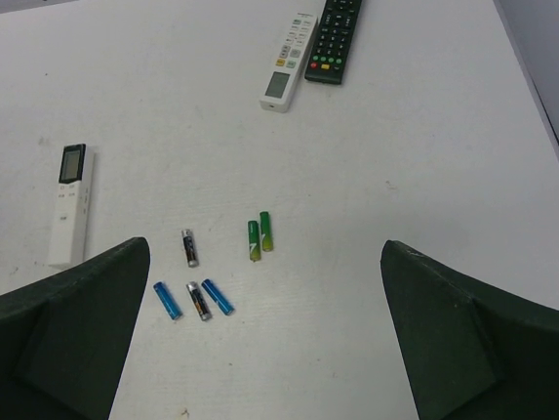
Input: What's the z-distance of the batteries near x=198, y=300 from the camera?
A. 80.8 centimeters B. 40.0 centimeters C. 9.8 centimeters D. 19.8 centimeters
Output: B.
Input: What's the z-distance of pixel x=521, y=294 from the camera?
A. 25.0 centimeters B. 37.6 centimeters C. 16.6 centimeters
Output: B.
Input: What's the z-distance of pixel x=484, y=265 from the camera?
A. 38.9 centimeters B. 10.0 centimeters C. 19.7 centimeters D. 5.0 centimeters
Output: A.
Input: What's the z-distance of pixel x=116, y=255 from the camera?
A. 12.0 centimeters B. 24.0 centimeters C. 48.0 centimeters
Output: A.
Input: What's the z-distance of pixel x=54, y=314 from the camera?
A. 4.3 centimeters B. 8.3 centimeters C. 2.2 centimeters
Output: B.
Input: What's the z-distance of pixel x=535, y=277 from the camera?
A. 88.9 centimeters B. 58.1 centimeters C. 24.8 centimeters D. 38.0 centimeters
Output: D.
